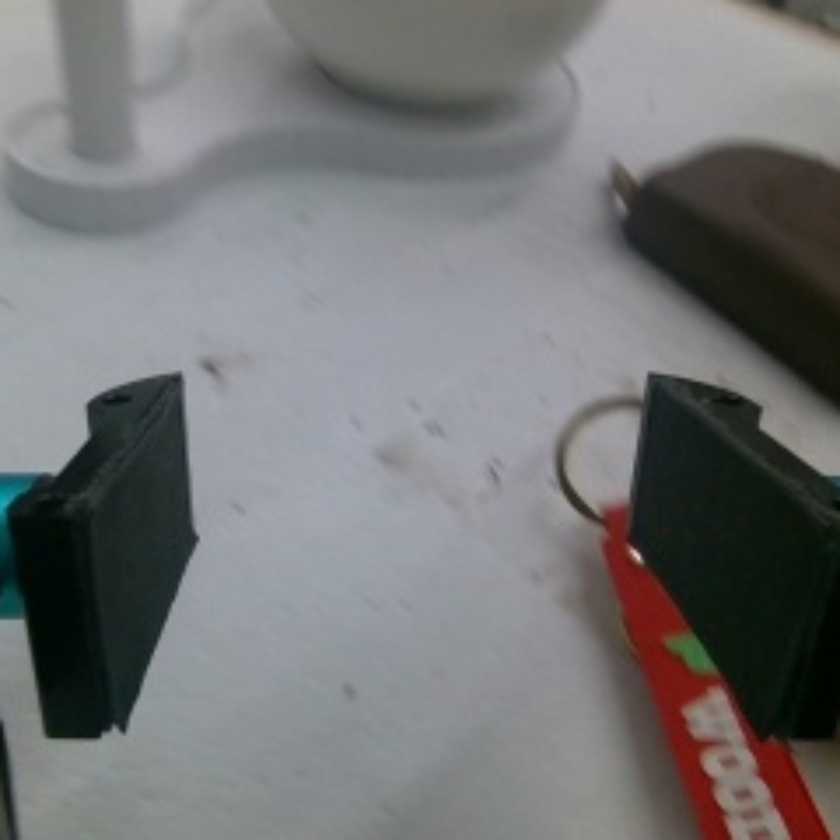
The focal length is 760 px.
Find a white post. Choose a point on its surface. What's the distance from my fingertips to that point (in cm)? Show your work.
Where the fingertips would meet: pixel (411, 470), depth ≈ 11.4 cm
White post: pixel (106, 113), depth ≈ 22.0 cm
Ahead = object depth - fingertip depth = 22.0 - 11.4 = 10.6 cm
Right of the fingertips ≈ -7.9 cm
Down from the fingertips ≈ -9.7 cm
Total distance = √(ahead² + right² + down²) = √(10.6² + (-7.9)² + (-9.7)²) = 16.4 cm
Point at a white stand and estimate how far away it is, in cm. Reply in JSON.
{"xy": [106, 169], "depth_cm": 22.3}
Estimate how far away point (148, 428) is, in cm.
8.8
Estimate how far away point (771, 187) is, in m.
0.252
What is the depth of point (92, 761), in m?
0.124
